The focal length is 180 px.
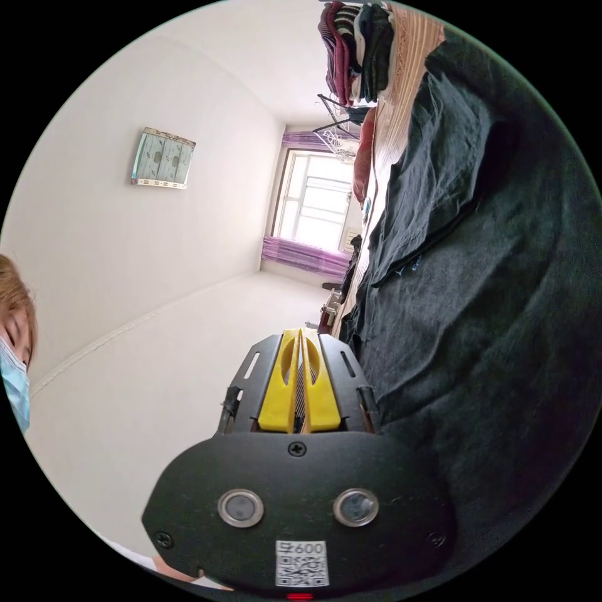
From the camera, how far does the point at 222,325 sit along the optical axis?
2.576m

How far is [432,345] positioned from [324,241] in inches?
193.42

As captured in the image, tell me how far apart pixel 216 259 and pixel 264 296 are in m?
1.282

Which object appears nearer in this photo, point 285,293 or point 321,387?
point 321,387

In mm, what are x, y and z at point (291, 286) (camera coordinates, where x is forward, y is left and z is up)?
(4652, 127, 595)

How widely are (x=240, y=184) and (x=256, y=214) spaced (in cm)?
103.3

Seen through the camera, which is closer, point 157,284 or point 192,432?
point 192,432

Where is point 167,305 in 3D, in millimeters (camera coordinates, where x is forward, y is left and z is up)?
(2533, 2210, 62)

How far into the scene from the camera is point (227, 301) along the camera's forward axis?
3.222m

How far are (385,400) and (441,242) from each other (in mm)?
129

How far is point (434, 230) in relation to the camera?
0.098 metres

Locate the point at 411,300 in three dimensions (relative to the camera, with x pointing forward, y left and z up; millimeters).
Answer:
(126, -94, 7)

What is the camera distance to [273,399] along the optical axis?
2.61 inches

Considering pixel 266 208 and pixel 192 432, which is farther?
pixel 266 208

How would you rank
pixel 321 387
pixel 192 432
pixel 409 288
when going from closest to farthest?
pixel 321 387, pixel 409 288, pixel 192 432

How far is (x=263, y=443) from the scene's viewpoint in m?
0.044

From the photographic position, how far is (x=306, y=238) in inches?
186.46

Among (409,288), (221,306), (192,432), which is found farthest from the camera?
(221,306)

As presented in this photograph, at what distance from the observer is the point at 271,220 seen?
4.638 metres

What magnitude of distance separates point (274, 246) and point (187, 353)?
3.819m

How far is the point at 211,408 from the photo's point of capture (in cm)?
140.2

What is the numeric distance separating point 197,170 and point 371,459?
329.1 centimetres

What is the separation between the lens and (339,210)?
4115mm
